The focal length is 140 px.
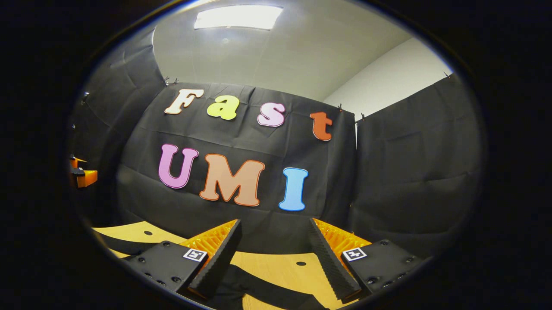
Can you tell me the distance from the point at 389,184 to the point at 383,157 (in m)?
0.229

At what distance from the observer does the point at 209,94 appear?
0.926 metres

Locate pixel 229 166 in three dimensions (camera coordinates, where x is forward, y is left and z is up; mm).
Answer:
(823, 254, 12)

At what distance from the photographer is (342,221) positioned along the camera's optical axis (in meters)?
0.912

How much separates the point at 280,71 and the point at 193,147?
1.881 metres

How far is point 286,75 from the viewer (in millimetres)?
1779

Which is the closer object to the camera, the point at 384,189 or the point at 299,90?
the point at 384,189

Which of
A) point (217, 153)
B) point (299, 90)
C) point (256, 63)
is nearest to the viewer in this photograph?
point (217, 153)

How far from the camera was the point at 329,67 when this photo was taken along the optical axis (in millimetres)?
1452

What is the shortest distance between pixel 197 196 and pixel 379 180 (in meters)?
1.184

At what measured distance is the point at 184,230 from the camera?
65.8 cm

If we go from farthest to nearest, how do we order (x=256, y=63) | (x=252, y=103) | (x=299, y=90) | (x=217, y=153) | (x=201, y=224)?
(x=299, y=90)
(x=256, y=63)
(x=252, y=103)
(x=217, y=153)
(x=201, y=224)

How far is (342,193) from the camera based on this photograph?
37.34 inches

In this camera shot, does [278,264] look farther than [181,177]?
No

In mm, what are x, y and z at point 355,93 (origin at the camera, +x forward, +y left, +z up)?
(1404, -1101, 1130)

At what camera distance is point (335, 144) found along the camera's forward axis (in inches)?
39.18

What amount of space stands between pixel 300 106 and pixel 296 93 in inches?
59.48

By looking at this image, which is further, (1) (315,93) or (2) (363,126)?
(1) (315,93)

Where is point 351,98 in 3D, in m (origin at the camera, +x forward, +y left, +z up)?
(1.467, -1.050, 1.046)

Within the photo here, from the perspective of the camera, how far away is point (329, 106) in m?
1.076

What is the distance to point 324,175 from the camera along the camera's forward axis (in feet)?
3.043

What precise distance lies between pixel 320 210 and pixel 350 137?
0.716 meters

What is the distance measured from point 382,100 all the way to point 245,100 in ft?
4.439
